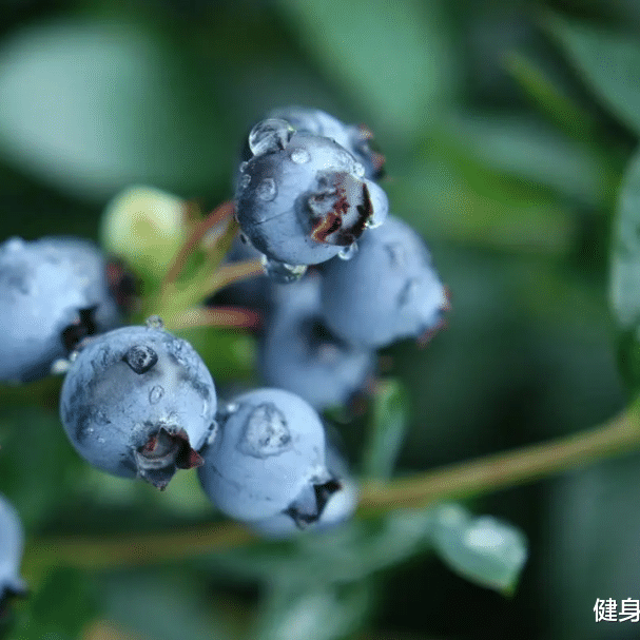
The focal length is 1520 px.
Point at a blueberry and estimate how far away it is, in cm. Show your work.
Pixel: (138, 403)
Endpoints: (84, 343), (194, 466)
Size in pixels = sqrt((194 - 84)^2 + (466 - 343)^2) = 165 px
True size ≈ 1.4 cm
Distance = focal length * true size / size in pixels = 1520 * 1.4 / 165 = 12.9 cm
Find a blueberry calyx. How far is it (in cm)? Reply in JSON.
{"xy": [340, 209], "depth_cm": 12.3}
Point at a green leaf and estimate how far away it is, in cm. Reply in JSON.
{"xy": [99, 112], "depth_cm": 20.7}
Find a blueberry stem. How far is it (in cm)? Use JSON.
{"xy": [215, 317], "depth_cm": 15.1}
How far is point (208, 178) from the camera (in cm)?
21.0
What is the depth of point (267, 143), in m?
0.13
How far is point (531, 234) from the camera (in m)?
0.22
